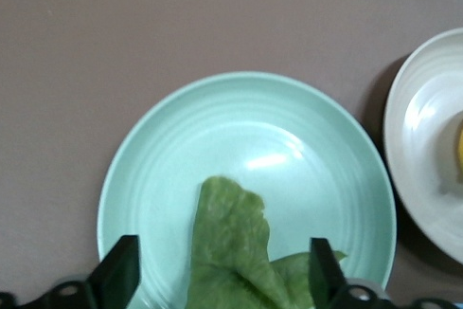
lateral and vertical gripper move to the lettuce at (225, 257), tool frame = 0.004 m left, 0.032 m down
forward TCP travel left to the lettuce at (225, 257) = 0.071 m
